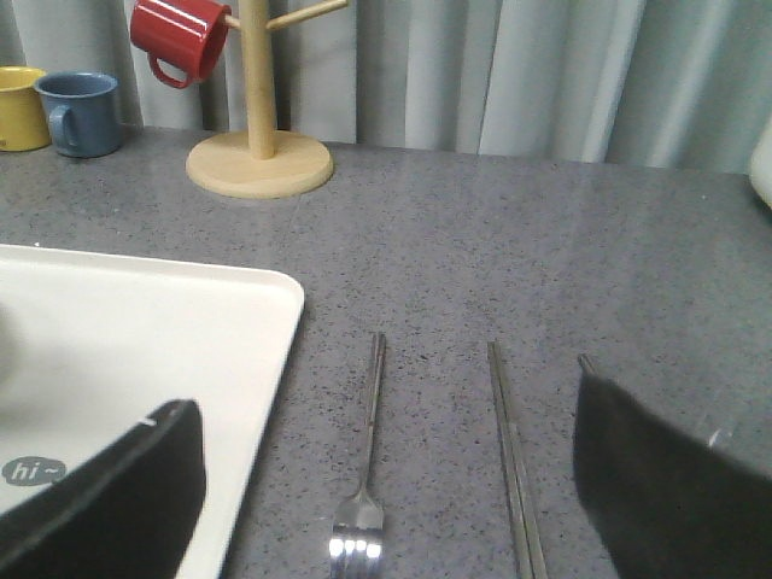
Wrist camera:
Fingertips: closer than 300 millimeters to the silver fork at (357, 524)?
yep
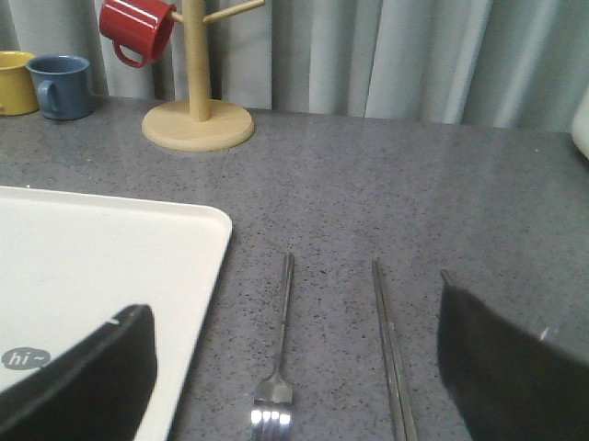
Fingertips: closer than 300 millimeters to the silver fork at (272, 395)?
yep
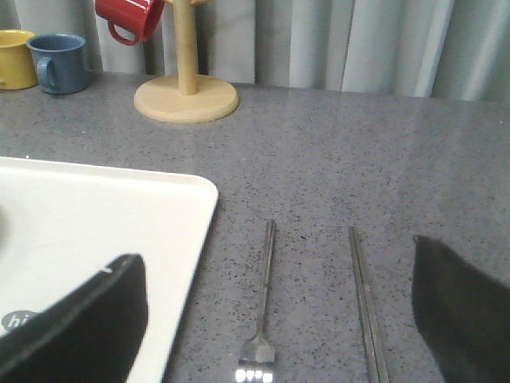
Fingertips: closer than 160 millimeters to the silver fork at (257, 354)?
nope
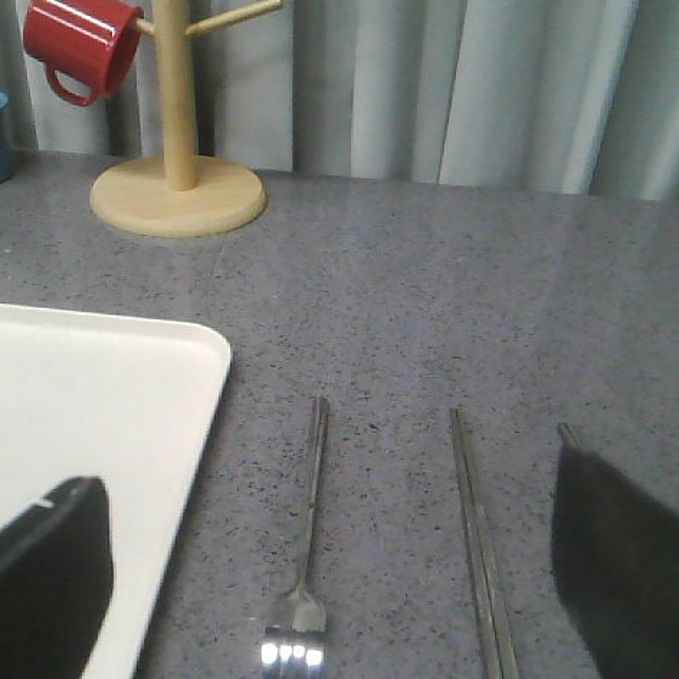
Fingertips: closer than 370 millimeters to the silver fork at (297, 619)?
yep
